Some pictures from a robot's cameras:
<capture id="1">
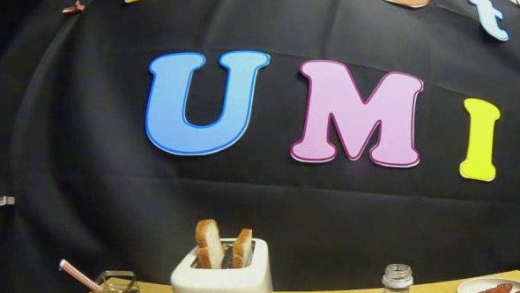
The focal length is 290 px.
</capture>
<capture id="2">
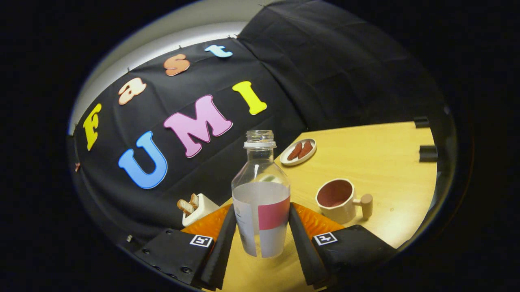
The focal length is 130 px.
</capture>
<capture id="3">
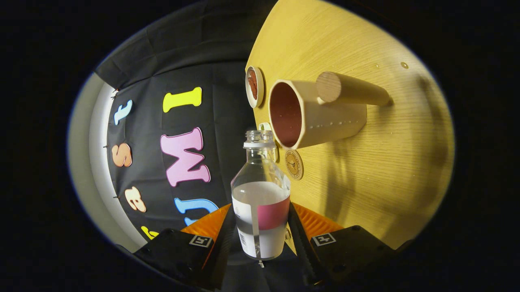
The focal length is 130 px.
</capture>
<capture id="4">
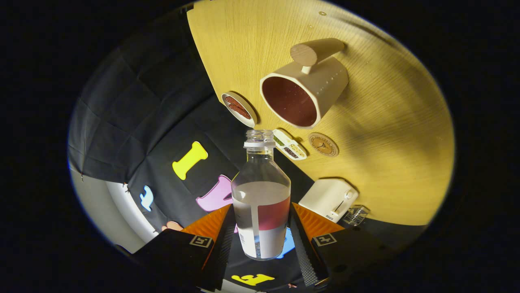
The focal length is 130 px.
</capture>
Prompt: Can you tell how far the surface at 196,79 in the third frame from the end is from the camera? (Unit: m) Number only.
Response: 0.674

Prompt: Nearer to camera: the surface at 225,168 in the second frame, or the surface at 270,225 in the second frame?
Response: surface at 270,225 in the second frame

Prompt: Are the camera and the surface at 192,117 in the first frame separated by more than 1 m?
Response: nope

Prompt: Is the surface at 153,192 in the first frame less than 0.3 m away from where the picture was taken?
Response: nope

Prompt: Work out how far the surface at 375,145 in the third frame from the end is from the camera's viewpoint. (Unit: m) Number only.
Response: 0.360

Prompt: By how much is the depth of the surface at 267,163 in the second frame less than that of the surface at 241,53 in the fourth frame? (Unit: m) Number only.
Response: 0.100

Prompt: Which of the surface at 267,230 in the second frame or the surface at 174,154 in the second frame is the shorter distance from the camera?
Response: surface at 267,230 in the second frame

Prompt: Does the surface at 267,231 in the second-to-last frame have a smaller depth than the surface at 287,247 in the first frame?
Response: yep

